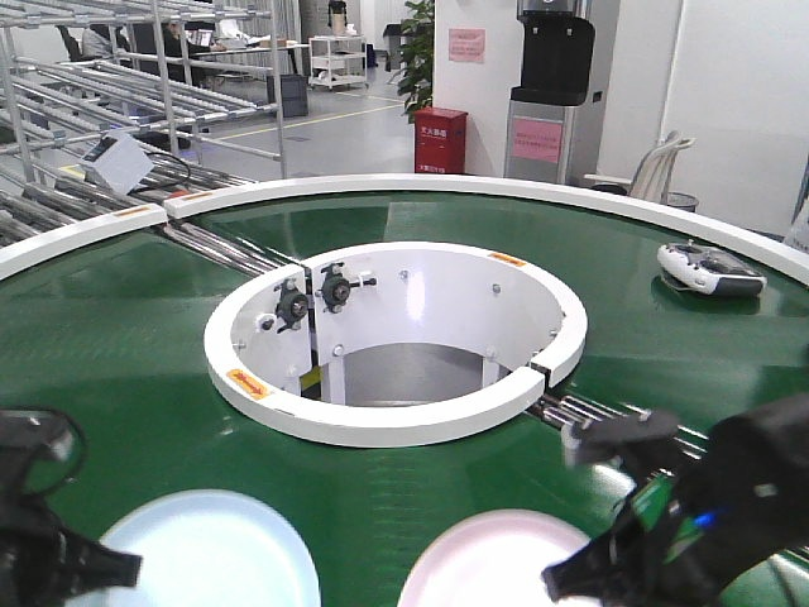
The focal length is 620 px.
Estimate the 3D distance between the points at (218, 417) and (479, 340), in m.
0.631
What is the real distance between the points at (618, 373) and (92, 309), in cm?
92.4
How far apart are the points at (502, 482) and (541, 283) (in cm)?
49.6
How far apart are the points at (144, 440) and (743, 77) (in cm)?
326.9
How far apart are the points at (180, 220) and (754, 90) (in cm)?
280.0
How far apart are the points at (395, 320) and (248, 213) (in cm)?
58.5
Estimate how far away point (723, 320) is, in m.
1.106
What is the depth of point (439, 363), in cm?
248.4
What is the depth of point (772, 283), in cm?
125.8
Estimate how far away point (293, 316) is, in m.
1.182
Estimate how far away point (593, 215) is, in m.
1.641
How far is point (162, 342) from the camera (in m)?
1.044
